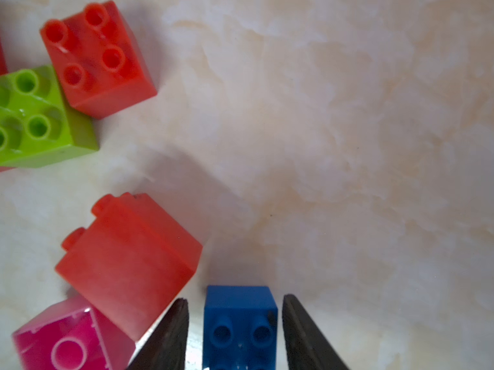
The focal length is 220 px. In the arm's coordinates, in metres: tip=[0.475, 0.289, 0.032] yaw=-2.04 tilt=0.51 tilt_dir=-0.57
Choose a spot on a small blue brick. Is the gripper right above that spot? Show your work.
Small blue brick: pixel (240, 333)
Where the gripper would land: (236, 310)
Gap right in the image ≈ 0.001 m
Gap up in the image ≈ -0.005 m
Image right, in the arm's axes = (cos(yaw), sin(yaw)) = (cos(-2.04), sin(-2.04)) = (-0.452, -0.892)
Image up, in the arm's axes = (-sin(yaw), cos(yaw)) = (0.892, -0.452)
Move = gap right × image right + gap up × image up = 0.001 × (-0.452, -0.892) + (-0.005) × (0.892, -0.452) = (-0.005, 0.001) m
Target = tip + move = (0.475, 0.289) + (-0.005, 0.001) = (0.470, 0.290) m
Distance to move = √((-0.005)² + 0.001²) = 0.005 m
Lined up (within 0.02 m)? 0.005 < 0.02, so yes
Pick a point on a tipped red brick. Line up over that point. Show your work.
Tipped red brick: pixel (131, 262)
Where the gripper would land: (236, 310)
Gap right in the image ≈ -0.039 m
Gap up in the image ≈ 0.025 m
Image right, in the arm's axes = (cos(yaw), sin(yaw)) = (cos(-2.04), sin(-2.04)) = (-0.452, -0.892)
Image up, in the arm's axes = (-sin(yaw), cos(yaw)) = (0.892, -0.452)
Move = gap right × image right + gap up × image up = -0.039 × (-0.452, -0.892) + 0.025 × (0.892, -0.452) = (0.040, 0.023) m
Target = tip + move = (0.475, 0.289) + (0.040, 0.023) = (0.515, 0.312) m
Distance to move = √(0.040² + 0.023²) = 0.046 m
Lined up before the move (within 0.02 m)? 0.046 ≥ 0.02, so no
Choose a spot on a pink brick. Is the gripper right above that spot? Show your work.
Pink brick: pixel (67, 348)
Where the gripper would land: (236, 310)
Gap right in the image ≈ -0.070 m
Gap up in the image ≈ -0.012 m
Image right, in the arm's axes = (cos(yaw), sin(yaw)) = (cos(-2.04), sin(-2.04)) = (-0.452, -0.892)
Image up, in the arm's axes = (-sin(yaw), cos(yaw)) = (0.892, -0.452)
Move = gap right × image right + gap up × image up = -0.070 × (-0.452, -0.892) + (-0.012) × (0.892, -0.452) = (0.021, 0.068) m
Target = tip + move = (0.475, 0.289) + (0.021, 0.068) = (0.496, 0.357) m
Distance to move = √(0.021² + 0.068²) = 0.071 m
Lined up (within 0.02 m)? 0.071 ≥ 0.02, so no
